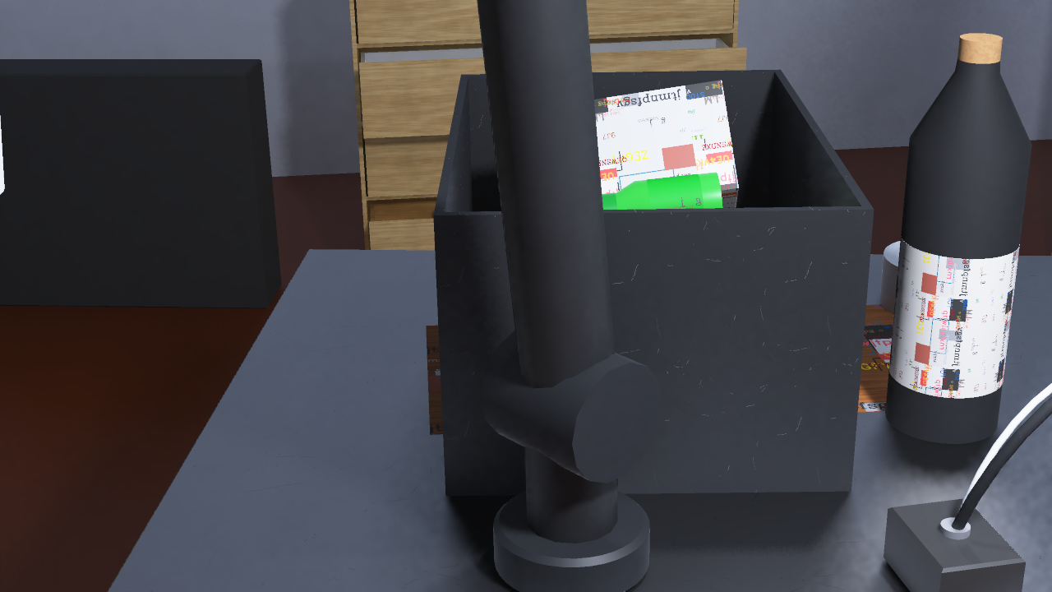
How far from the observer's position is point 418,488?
107.4 centimetres

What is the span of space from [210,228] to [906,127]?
2.27m

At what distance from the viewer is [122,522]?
2488 millimetres

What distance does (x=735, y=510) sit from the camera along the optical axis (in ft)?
3.40

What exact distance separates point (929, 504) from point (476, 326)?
331mm

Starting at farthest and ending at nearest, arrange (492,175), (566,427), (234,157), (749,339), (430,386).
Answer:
(234,157) > (492,175) > (430,386) > (749,339) > (566,427)

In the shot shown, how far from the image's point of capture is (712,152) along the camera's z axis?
118.8cm

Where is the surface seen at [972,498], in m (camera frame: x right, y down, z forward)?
(0.280, 0.127, 0.900)

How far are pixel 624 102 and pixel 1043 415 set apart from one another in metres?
0.48

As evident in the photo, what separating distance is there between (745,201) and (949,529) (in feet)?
1.73

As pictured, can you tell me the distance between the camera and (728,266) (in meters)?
0.99

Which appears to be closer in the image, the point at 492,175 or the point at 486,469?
the point at 486,469

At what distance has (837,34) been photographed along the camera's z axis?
14.172 ft

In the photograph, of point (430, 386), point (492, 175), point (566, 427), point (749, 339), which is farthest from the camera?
point (492, 175)

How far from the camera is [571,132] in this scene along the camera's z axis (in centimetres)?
82.0

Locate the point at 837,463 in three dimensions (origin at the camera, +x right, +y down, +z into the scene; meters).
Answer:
(0.228, 0.123, 1.051)

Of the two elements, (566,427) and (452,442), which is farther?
(452,442)

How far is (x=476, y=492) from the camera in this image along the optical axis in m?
1.06

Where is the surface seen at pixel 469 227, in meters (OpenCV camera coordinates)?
(-0.039, -0.047, 0.982)

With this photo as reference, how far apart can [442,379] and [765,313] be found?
9.19 inches

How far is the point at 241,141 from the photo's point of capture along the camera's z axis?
126.04 inches

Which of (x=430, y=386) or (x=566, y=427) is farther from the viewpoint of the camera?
(x=430, y=386)

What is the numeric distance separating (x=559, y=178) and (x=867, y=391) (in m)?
0.49
